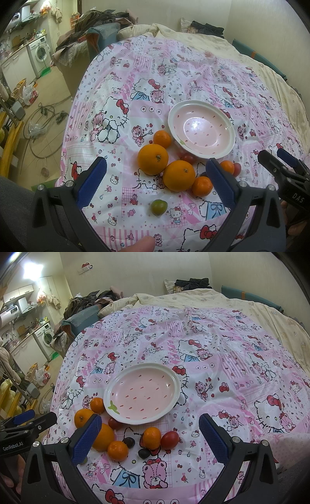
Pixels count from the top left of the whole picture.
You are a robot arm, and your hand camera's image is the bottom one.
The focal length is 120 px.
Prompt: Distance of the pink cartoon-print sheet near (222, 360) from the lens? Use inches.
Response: 12.5 in

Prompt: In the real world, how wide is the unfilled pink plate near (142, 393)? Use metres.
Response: 0.198 m

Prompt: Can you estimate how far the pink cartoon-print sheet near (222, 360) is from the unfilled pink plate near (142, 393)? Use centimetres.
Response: 26.4 cm

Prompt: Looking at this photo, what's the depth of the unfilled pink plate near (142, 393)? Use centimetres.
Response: 32.2 cm

